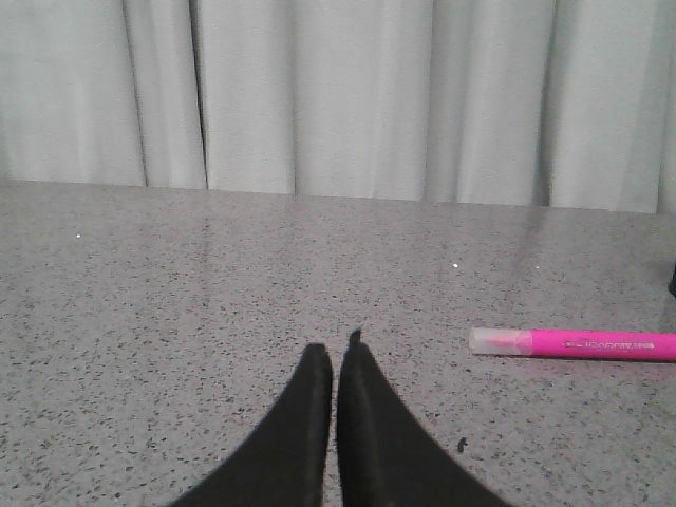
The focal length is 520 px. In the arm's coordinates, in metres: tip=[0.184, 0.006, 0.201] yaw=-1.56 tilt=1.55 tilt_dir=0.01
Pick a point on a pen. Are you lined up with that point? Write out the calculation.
Pen: at (576, 344)
Spot straight below the gripper: below the picture
Offset right in the picture ≈ 0.144 m
Offset up in the picture ≈ 0.168 m
Picture right, in the arm's axes = (cos(yaw), sin(yaw)) = (cos(-1.56), sin(-1.56)) = (0.011, -1.000)
Picture up, in the arm's axes = (-sin(yaw), cos(yaw)) = (1.000, 0.011)
Move = offset right · picture right + offset up · picture up = 0.144 · (0.011, -1.000) + 0.168 · (1.000, 0.011) = (0.170, -0.142) m
Target = tip + move = (0.184, 0.006) + (0.170, -0.142) = (0.354, -0.136) m
Distance to move = √(0.170² + (-0.142)²) = 0.222 m
Lined up (within 0.02 m)? 0.222 ≥ 0.02, so no
